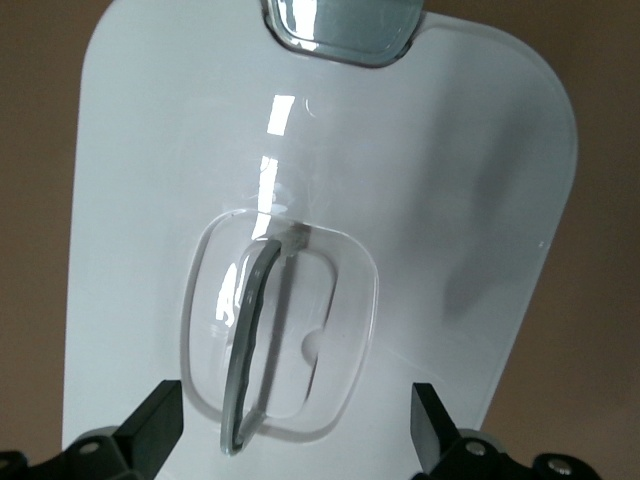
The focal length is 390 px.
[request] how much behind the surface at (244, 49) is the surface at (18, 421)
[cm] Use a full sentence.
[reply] Measured from the camera, the surface at (18, 421) sits behind the surface at (244, 49) by 18.3 centimetres.
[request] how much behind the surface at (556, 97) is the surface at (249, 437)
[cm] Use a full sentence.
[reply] Measured from the camera, the surface at (249, 437) sits behind the surface at (556, 97) by 4.2 centimetres.
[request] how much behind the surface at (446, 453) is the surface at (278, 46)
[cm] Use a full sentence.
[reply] Measured from the camera, the surface at (278, 46) sits behind the surface at (446, 453) by 8.1 centimetres.
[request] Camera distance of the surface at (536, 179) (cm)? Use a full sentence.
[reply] The range from the camera to the surface at (536, 179) is 19.6 centimetres.
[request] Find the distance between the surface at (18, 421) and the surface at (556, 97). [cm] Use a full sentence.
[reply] The actual distance between the surface at (18, 421) and the surface at (556, 97) is close to 50.7 centimetres.
